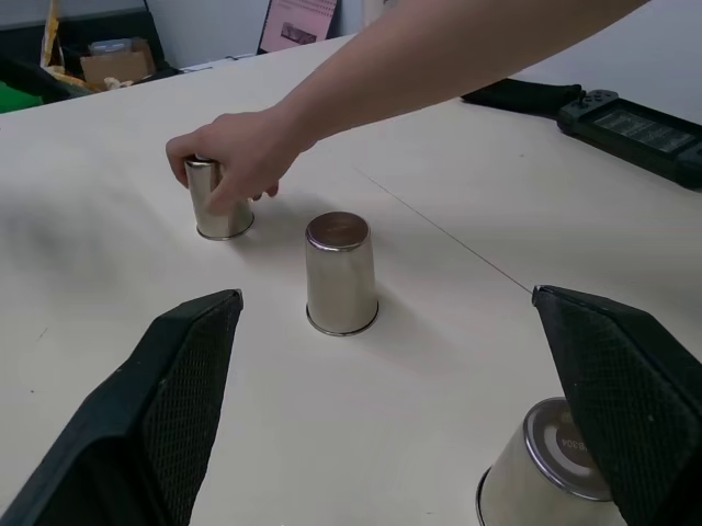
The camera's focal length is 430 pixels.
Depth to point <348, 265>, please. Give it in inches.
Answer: 10.9
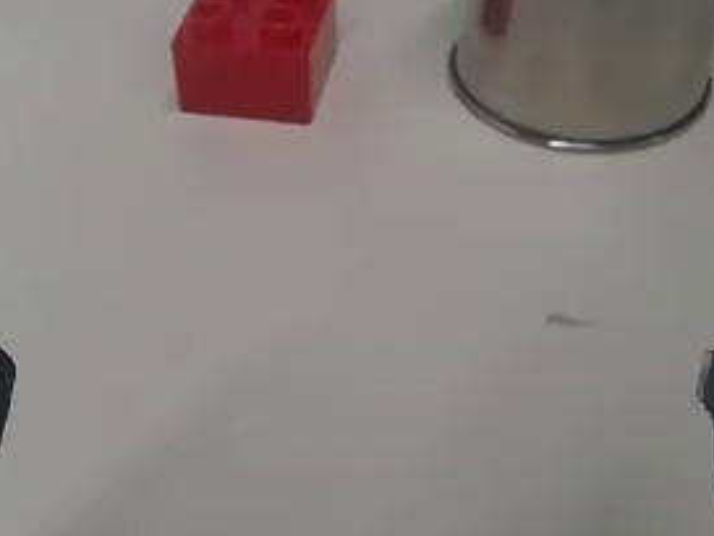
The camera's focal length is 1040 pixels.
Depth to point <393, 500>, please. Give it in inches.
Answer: 6.0
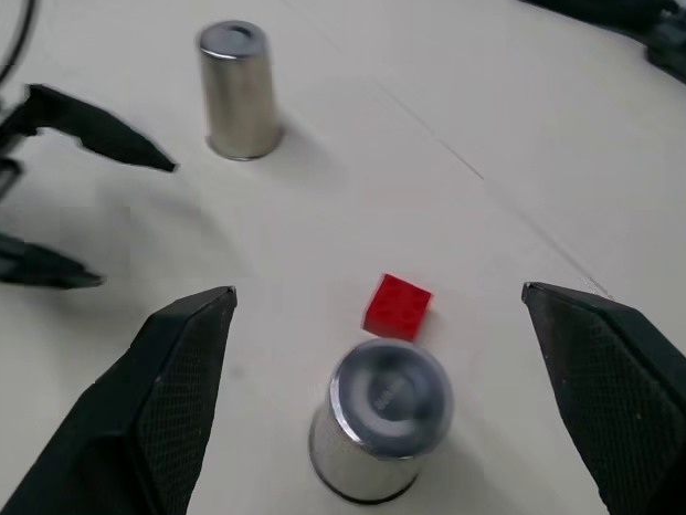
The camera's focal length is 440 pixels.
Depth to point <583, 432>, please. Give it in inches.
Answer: 3.1
